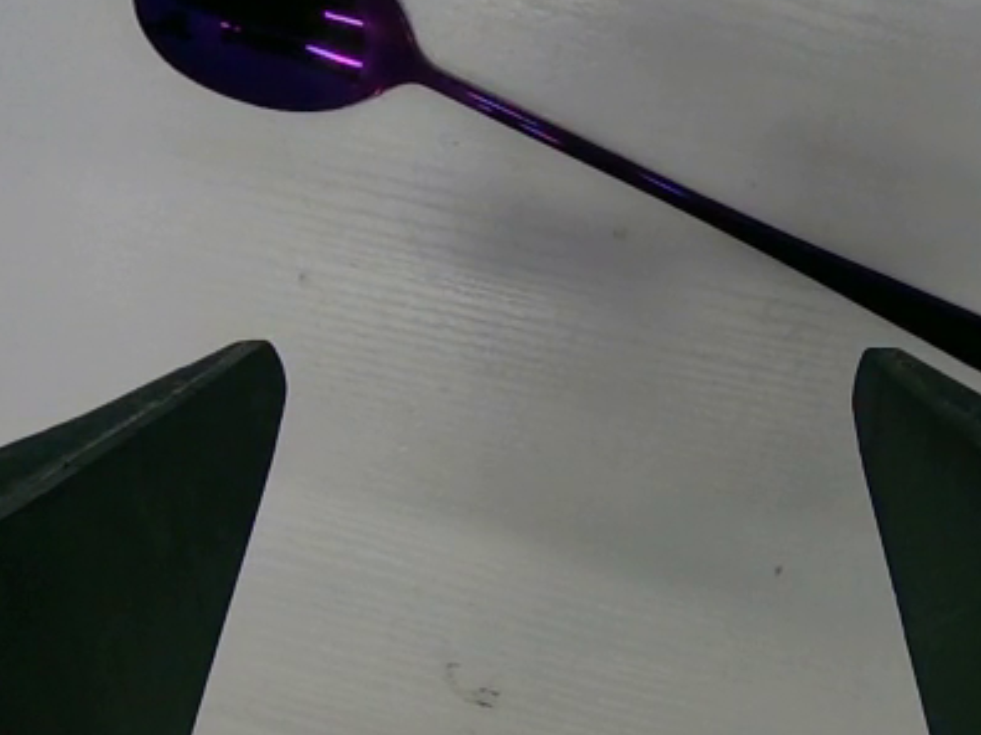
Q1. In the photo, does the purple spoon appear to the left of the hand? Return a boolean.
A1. True

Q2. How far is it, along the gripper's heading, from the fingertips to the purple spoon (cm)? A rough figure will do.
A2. The approach depth from the fingertips to the purple spoon is about 7 centimetres.

